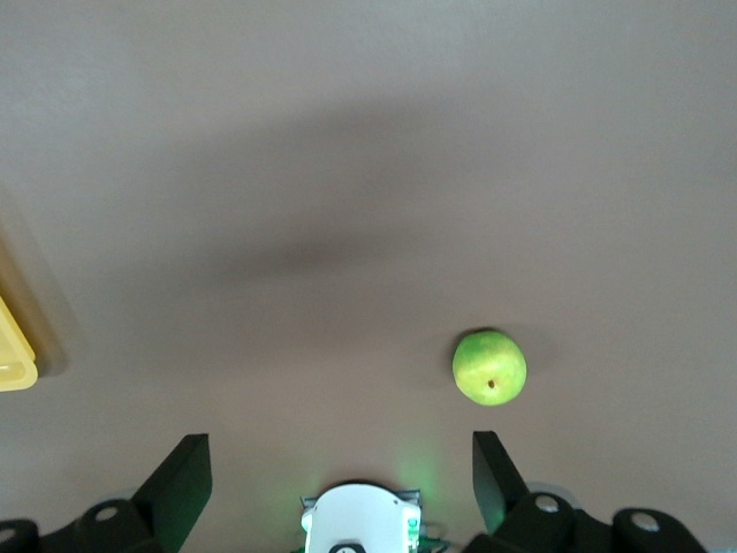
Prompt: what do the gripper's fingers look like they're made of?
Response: they look like black plastic.

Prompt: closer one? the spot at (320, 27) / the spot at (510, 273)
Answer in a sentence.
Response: The closer one is the spot at (320, 27).

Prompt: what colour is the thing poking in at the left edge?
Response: yellow

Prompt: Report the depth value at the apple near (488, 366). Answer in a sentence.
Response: I'd say 0.489 m.

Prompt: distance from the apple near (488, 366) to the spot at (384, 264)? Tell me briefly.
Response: Roughly 0.162 m in a straight line.

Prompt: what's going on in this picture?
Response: a robot gripper is over a plain greyish surface with a round green fruit on it and part of a yellow object at the left edge.

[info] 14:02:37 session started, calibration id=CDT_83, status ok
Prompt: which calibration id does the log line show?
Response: CDT_83

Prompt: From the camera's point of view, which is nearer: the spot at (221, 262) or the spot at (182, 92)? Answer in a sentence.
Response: It looks like the spot at (182, 92) is nearer.

